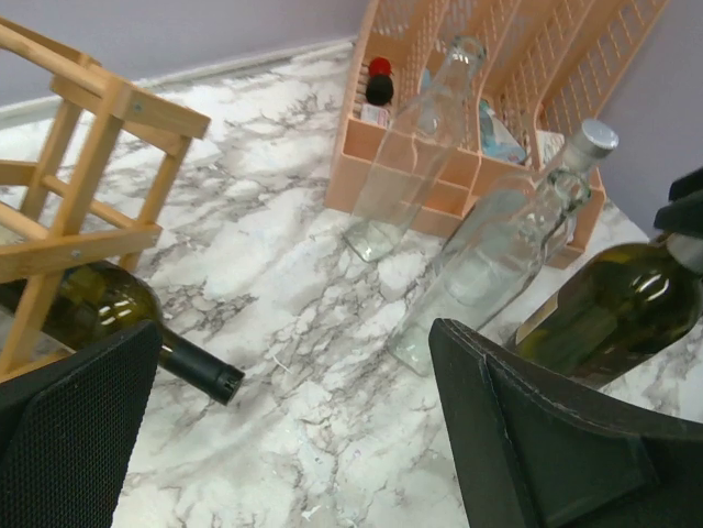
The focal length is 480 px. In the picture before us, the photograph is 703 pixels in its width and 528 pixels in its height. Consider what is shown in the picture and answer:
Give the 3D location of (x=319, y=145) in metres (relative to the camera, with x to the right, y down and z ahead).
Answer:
(-0.045, -0.158, 0.640)

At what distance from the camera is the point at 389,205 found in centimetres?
49.1

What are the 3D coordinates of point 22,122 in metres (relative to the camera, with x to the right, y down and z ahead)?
(-0.391, -0.168, 0.535)

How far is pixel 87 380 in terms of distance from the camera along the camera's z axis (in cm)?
9.8

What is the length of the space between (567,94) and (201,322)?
0.631 meters

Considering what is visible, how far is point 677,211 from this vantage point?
279mm

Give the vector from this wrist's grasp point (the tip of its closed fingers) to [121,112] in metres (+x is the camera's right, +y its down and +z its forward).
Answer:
(-0.121, -0.112, 0.129)

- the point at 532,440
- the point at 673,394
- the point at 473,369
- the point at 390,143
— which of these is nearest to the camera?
the point at 532,440

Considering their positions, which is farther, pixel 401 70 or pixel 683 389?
pixel 401 70

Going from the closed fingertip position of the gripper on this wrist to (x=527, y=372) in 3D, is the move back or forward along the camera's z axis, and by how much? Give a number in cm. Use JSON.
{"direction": "back", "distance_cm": 4.6}

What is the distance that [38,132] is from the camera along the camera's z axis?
533 millimetres

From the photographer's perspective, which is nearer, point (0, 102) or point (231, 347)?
point (231, 347)

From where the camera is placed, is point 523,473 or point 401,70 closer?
point 523,473

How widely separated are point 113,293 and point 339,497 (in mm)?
258

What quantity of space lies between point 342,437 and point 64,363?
0.372 meters

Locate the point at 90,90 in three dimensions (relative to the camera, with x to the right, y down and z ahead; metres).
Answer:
(-0.162, -0.108, 0.284)

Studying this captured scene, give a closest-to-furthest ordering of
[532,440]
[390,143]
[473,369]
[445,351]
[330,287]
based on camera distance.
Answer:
[532,440] → [473,369] → [445,351] → [390,143] → [330,287]

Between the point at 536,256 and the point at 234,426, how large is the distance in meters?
0.292

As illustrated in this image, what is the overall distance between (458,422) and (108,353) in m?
0.090

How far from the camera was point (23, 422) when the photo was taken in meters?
0.075

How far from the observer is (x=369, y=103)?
2.284 feet

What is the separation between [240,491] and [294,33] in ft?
2.118

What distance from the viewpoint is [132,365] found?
0.403 feet

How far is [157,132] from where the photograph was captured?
0.371 meters

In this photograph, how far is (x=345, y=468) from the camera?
0.427 m

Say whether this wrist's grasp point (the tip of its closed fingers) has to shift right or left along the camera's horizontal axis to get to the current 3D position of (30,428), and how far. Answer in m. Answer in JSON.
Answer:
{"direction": "left", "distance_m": 0.037}

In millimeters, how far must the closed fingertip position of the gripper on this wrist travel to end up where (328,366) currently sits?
337
